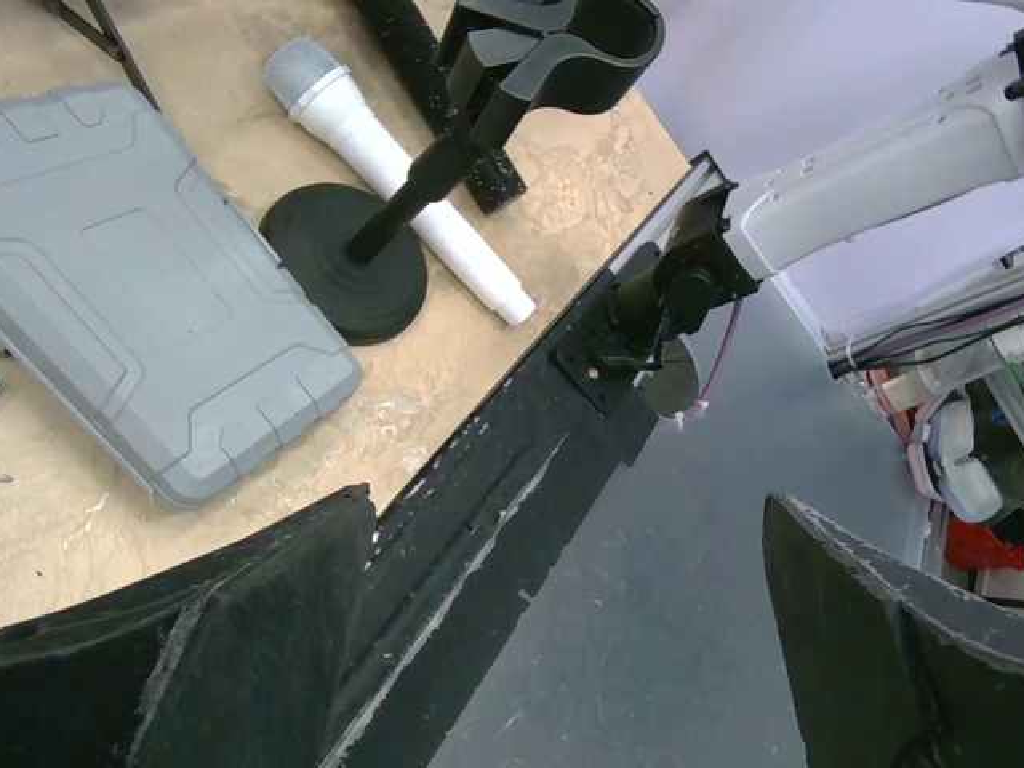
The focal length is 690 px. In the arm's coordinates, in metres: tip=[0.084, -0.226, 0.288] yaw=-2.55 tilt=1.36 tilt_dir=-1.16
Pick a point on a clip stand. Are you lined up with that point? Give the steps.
Clip stand: at (559, 55)
Spot straight below the gripper: (224, 623)
Error right in the picture ≈ 0.021 m
Error up in the picture ≈ 0.198 m
Picture right, in the arm's axes = (cos(yaw), sin(yaw)) = (cos(-2.55), sin(-2.55)) = (-0.830, -0.558)
Picture up, in the arm's axes = (-sin(yaw), cos(yaw)) = (0.558, -0.830)
Move = error right × picture right + error up × picture up = 0.021 × (-0.830, -0.558) + 0.198 × (0.558, -0.830) = (0.093, -0.176) m
Target = tip + move = (0.084, -0.226) + (0.093, -0.176) = (0.177, -0.402) m
Length of the move = √(0.093² + (-0.176)²) = 0.199 m
Lined up (within 0.02 m)? 0.199 ≥ 0.02, so no
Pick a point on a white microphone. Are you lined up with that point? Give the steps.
White microphone: at (309, 80)
Spot straight below the gripper: (224, 623)
Error right in the picture ≈ -0.033 m (measured in the arm's xy plane; from this camera angle, the point appears right of the landing spot)
Error up in the picture ≈ 0.313 m
Picture right, in the arm's axes = (cos(yaw), sin(yaw)) = (cos(-2.55), sin(-2.55)) = (-0.830, -0.558)
Picture up, in the arm's axes = (-sin(yaw), cos(yaw)) = (0.558, -0.830)
Move = error right × picture right + error up × picture up = -0.033 × (-0.830, -0.558) + 0.313 × (0.558, -0.830) = (0.202, -0.241) m
Target = tip + move = (0.084, -0.226) + (0.202, -0.241) = (0.286, -0.467) m
Length of the move = √(0.202² + (-0.241)²) = 0.314 m
Lined up (within 0.02 m)? 0.314 ≥ 0.02, so no
